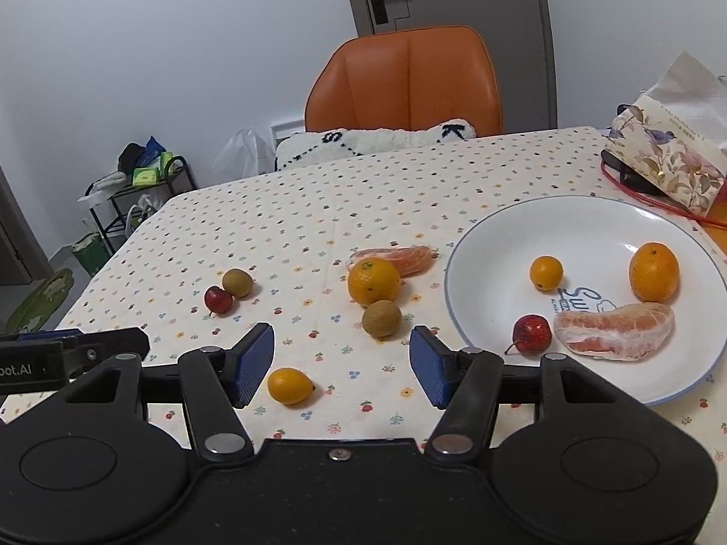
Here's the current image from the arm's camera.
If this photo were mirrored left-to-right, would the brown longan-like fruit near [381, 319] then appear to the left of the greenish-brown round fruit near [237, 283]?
yes
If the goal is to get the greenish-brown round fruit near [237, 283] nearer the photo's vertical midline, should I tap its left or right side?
left
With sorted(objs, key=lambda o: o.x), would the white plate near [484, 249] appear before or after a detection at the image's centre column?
after
